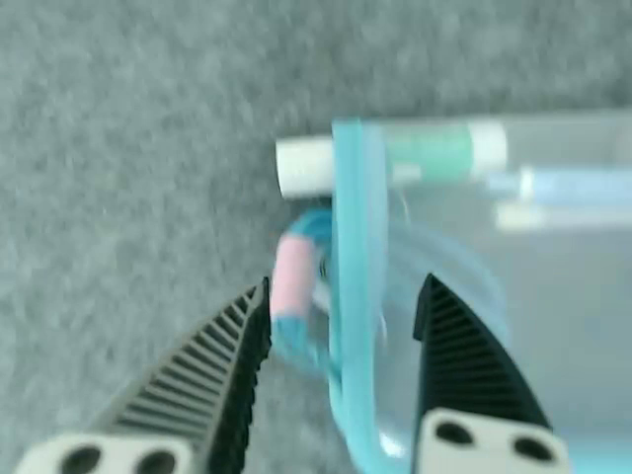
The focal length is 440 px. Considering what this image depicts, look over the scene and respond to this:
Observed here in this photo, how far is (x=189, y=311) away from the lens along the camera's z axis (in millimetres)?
177

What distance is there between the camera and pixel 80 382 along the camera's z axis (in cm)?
17.8

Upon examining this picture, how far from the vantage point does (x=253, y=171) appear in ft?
0.587

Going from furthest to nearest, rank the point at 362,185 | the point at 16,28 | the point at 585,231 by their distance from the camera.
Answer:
the point at 16,28 → the point at 585,231 → the point at 362,185

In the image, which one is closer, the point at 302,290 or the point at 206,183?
the point at 302,290

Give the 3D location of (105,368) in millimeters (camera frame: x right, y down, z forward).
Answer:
(-83, 51, 177)

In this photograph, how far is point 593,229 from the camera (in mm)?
167

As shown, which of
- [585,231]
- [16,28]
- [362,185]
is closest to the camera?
[362,185]

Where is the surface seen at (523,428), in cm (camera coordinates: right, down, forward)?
(3.5, 3.1, 7.4)

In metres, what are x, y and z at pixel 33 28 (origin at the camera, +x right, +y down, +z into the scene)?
(-0.122, -0.092, 0.193)

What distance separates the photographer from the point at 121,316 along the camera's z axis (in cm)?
17.9

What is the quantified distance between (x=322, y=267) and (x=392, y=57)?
88mm

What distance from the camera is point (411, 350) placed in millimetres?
168

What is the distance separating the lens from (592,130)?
0.556 ft

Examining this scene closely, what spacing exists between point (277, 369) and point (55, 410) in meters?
0.091

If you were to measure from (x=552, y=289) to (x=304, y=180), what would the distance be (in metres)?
0.100

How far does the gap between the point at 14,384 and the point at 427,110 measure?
19.8 centimetres

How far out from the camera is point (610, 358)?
16.3 centimetres

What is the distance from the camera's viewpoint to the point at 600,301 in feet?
0.539

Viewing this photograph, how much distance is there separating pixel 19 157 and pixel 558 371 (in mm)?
231

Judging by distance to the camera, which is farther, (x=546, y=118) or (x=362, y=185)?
(x=546, y=118)

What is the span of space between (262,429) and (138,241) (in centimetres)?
8.8
